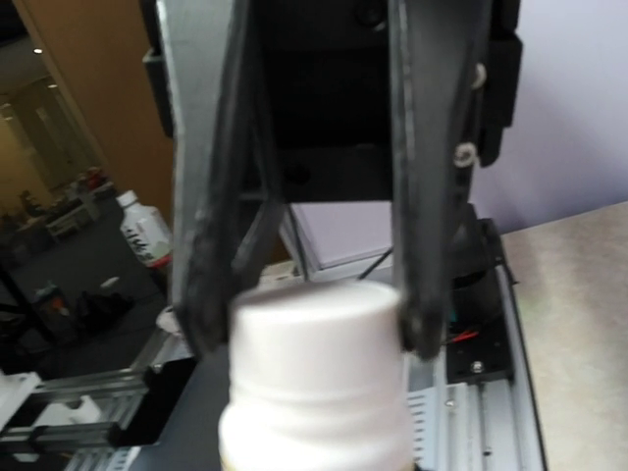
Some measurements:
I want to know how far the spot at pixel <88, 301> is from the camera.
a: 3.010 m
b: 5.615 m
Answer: a
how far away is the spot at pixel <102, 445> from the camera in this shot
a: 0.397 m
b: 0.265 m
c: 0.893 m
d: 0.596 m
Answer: d
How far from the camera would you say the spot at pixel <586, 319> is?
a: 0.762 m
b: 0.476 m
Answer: b
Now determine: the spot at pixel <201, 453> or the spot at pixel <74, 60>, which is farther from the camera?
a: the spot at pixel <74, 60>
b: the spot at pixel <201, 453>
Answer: a
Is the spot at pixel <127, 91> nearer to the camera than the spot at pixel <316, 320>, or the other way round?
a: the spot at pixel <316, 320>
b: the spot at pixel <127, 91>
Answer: a
